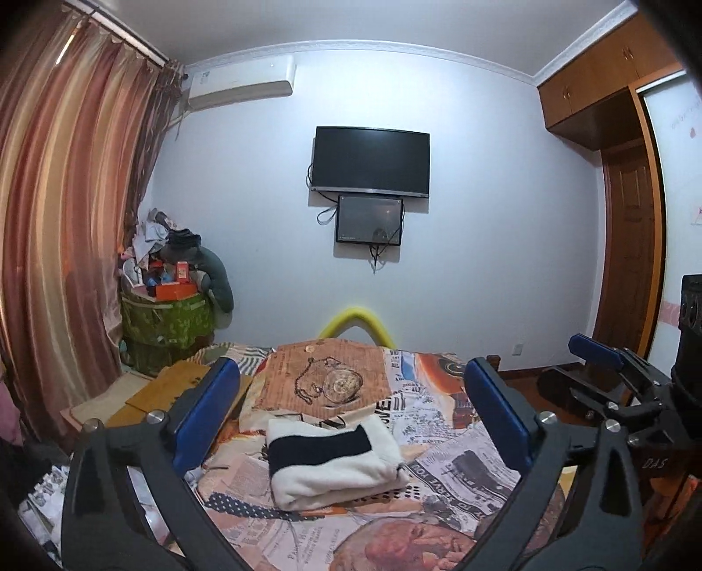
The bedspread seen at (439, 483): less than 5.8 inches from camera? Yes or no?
no
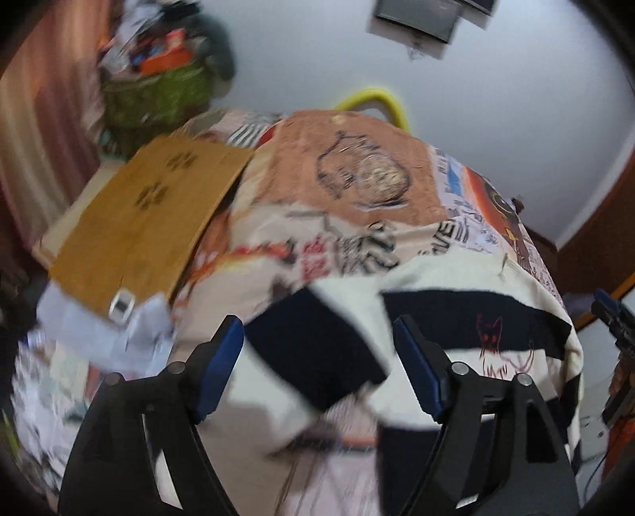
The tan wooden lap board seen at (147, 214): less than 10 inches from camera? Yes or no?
no
